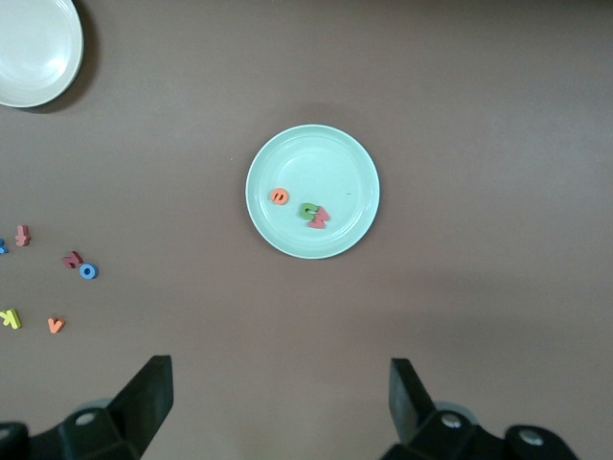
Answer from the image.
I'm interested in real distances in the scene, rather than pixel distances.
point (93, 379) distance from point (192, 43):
0.579 metres
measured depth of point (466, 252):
0.582 metres
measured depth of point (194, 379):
0.632 metres
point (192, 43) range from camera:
0.546 metres
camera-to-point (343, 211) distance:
0.573 metres
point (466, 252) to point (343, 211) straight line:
0.206 metres
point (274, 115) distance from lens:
0.559 metres
